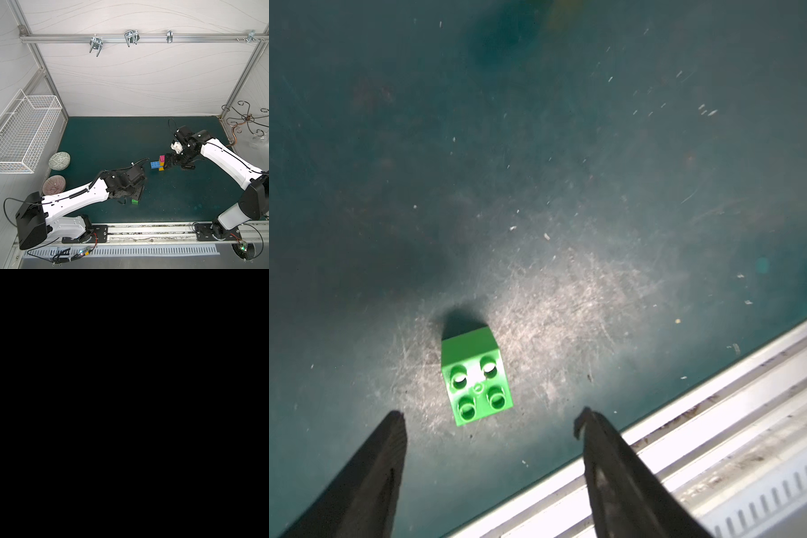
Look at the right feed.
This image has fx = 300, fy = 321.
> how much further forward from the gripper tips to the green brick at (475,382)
Roughly 1.9 in
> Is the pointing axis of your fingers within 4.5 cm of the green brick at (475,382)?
Yes
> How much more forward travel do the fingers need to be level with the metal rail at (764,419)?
Roughly 3.6 in
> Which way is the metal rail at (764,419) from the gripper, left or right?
Right
